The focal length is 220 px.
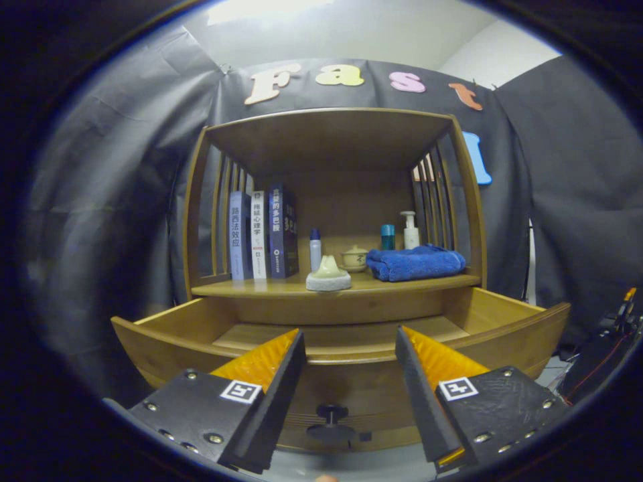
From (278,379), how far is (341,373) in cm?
6.9

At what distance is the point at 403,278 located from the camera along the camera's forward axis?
1.204 feet

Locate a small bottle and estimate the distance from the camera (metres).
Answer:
(315, 248), 0.613 metres

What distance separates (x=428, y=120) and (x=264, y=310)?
605 millimetres

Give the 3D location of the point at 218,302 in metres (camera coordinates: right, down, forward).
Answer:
(-0.224, 0.146, 0.416)

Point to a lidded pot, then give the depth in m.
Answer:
(355, 258), 0.583 m

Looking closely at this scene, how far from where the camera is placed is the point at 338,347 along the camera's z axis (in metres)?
0.345

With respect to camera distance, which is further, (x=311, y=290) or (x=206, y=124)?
(x=206, y=124)

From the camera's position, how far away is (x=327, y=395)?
13.1cm

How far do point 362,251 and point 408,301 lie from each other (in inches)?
8.42

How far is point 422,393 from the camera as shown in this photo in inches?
2.41

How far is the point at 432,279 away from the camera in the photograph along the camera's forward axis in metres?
0.354

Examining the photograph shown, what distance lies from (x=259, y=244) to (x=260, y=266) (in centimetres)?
6.4

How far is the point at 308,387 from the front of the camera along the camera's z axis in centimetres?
13.2

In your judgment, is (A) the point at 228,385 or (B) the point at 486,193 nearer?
(A) the point at 228,385

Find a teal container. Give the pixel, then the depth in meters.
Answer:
[387, 236], 0.600 meters

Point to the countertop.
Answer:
(253,288)

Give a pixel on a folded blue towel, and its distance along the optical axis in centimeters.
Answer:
[416, 262], 36.8 centimeters

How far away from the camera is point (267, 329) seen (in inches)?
17.48

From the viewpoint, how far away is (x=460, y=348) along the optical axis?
0.118 metres

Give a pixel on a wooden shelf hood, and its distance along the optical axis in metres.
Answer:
(327,134), 0.466 metres

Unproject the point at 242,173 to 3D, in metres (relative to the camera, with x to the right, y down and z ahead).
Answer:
(-0.258, -0.244, 0.638)

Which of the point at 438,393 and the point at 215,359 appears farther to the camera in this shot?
the point at 215,359
